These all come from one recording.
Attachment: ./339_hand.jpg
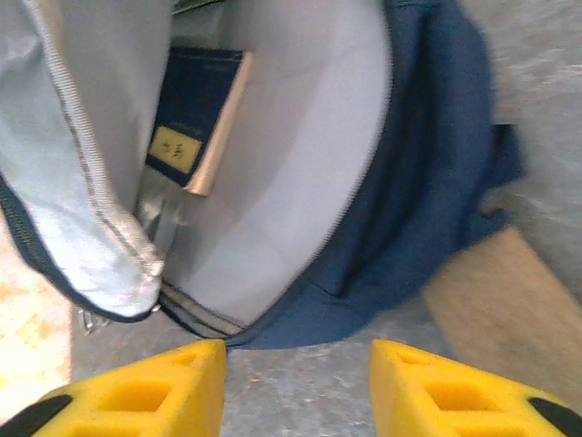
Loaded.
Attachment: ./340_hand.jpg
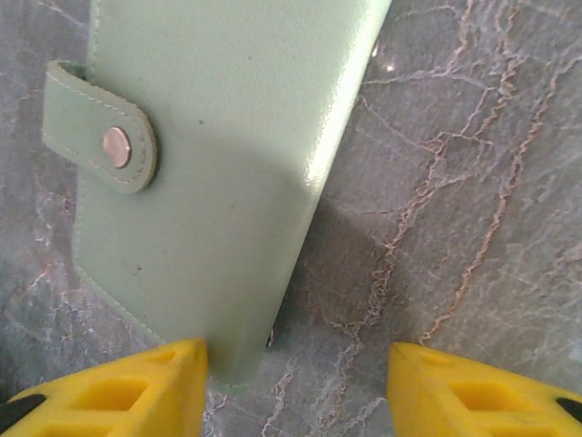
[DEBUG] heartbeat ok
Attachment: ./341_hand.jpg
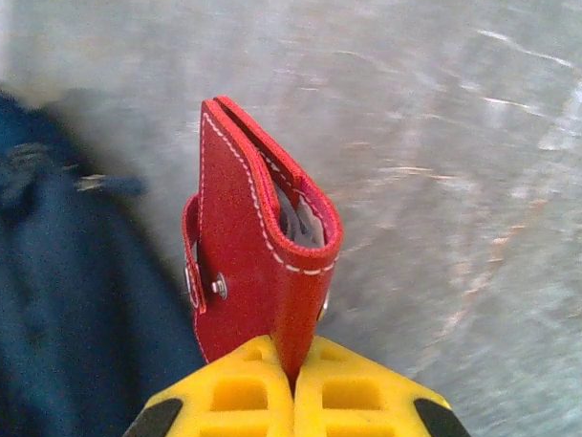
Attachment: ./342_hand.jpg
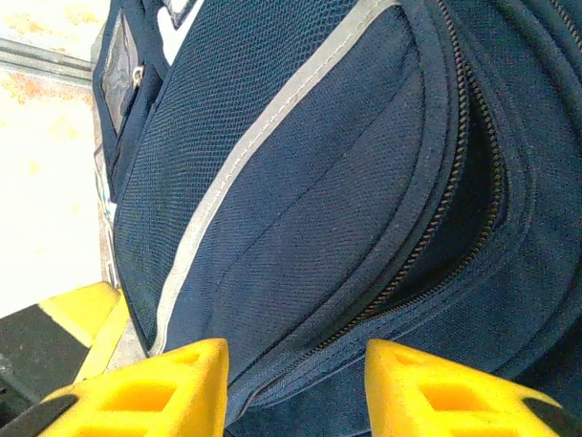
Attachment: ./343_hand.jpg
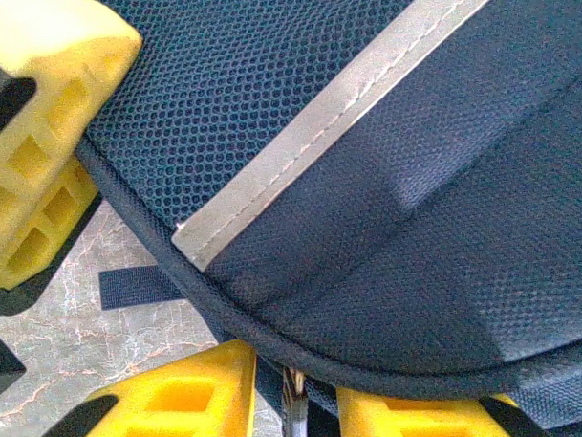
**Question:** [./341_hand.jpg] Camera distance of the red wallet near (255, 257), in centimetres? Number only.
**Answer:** 8.7

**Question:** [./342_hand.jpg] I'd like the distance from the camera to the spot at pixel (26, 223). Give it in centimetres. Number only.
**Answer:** 63.1

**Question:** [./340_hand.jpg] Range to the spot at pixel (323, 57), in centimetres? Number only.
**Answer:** 7.3

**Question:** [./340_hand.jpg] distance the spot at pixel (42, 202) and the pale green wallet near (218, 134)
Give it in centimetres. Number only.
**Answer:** 9.9

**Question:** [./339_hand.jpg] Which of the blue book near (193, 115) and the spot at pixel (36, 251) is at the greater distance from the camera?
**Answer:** blue book near (193, 115)

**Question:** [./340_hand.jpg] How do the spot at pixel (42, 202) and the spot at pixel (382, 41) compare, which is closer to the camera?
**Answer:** spot at pixel (382, 41)

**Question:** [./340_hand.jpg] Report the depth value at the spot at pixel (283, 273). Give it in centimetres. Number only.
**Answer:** 9.1

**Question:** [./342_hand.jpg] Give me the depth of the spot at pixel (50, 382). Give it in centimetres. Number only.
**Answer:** 18.9

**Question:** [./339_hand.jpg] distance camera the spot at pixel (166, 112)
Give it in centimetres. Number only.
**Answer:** 35.6

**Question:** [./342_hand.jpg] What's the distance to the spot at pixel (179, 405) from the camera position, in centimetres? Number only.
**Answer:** 6.2

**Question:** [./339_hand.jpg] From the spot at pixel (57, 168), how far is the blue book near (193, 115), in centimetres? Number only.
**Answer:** 18.3

